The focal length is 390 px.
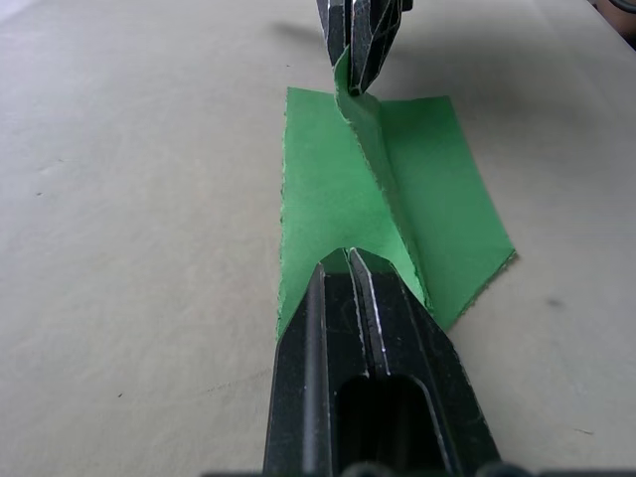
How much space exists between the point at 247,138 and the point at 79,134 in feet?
0.180

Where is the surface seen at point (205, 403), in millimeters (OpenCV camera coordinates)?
(-24, 35, 82)

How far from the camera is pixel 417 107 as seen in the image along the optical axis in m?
0.163

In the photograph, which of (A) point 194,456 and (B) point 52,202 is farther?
(B) point 52,202

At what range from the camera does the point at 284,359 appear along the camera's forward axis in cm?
6.8

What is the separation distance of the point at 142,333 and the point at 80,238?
0.034 m

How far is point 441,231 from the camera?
11.6 centimetres

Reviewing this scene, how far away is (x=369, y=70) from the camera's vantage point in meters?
0.143

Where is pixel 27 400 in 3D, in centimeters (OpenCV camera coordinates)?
(-5.9, 3.3, 7.8)

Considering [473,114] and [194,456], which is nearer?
[194,456]

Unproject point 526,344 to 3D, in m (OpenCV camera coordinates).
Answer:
(0.052, 0.027, 0.098)

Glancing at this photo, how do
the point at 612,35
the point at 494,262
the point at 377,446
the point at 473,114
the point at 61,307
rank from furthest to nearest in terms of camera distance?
the point at 612,35
the point at 473,114
the point at 494,262
the point at 61,307
the point at 377,446

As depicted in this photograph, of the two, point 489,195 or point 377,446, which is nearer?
point 377,446

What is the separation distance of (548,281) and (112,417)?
0.115m

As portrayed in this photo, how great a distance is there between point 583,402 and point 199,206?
0.365 feet

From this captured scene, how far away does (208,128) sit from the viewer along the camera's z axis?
0.446 feet

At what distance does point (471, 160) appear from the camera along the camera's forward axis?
5.68 inches

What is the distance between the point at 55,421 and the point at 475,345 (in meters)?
0.093

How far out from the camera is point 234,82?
0.156 m

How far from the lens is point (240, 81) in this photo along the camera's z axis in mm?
156

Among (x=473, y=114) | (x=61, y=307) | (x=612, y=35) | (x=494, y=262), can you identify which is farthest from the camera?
(x=612, y=35)

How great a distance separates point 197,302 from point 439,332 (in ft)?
0.189

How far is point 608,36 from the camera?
0.239 metres
